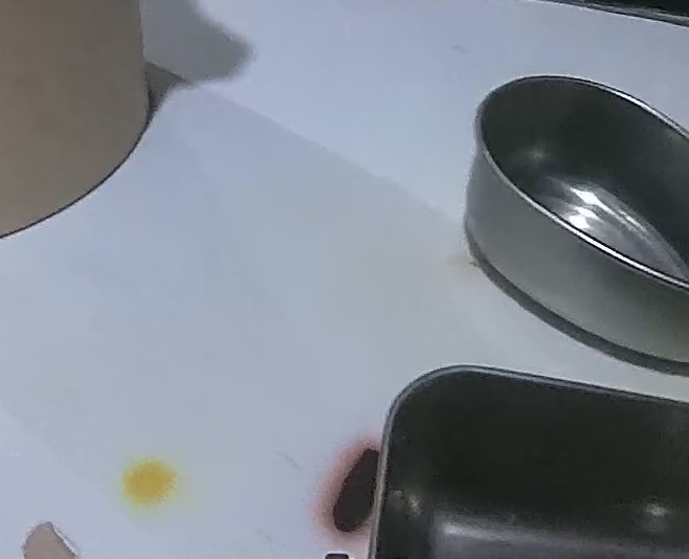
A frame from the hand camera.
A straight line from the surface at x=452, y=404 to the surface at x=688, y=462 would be 6.6 cm long.
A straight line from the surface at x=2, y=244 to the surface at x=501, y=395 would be 17.1 cm long.
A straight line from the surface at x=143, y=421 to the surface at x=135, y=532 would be 3.3 cm long.
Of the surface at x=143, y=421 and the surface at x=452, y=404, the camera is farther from the surface at x=143, y=421.
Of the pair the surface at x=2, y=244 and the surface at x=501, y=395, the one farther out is the surface at x=2, y=244.
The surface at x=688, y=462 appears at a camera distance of 18.4 cm.
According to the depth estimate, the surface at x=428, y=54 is 34.0 cm from the camera.
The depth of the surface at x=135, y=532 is 18.6 cm.
